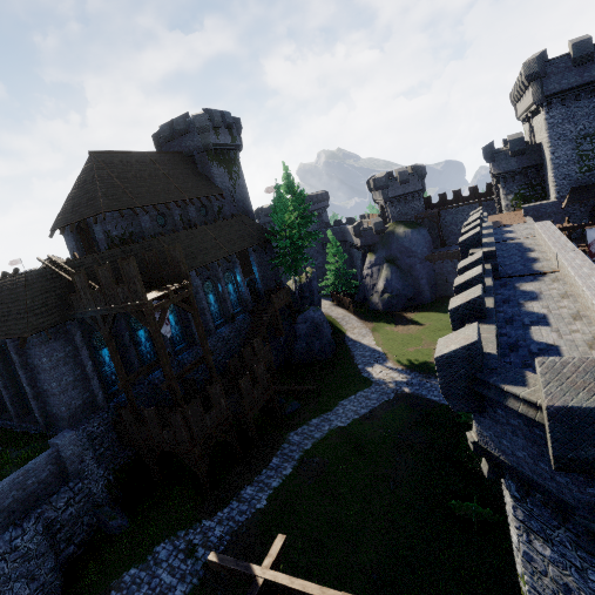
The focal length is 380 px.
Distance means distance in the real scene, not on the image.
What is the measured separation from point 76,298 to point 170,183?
1799cm

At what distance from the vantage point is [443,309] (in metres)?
46.7

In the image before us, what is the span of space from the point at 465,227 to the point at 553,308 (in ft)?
43.4

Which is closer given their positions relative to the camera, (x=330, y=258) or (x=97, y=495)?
(x=97, y=495)

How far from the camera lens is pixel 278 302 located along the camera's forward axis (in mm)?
36215

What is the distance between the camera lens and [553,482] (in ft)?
32.8

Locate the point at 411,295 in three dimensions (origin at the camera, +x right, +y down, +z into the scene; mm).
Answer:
(14650, -468, 49935)

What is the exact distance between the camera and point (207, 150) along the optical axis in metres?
38.5

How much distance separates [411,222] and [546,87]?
856 inches

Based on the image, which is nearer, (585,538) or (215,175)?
(585,538)

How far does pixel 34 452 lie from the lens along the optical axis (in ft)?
64.4

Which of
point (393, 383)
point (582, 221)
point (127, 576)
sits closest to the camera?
point (127, 576)

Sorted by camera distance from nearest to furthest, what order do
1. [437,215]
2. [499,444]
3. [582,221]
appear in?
1. [499,444]
2. [582,221]
3. [437,215]

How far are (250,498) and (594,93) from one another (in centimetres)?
4109

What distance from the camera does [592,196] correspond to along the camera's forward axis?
3454 centimetres

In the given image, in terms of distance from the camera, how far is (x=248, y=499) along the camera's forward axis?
2017 centimetres

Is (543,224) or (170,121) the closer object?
(543,224)

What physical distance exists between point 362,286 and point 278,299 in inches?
869

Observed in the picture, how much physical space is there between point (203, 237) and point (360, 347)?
68.0 feet

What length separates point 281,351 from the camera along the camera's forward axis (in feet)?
127

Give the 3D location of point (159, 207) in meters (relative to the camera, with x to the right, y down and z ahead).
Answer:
(-12.22, -8.00, 31.86)

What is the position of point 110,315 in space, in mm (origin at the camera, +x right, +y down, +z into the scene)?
(-9782, 887, 19139)

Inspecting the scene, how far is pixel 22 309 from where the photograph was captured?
64.8 ft
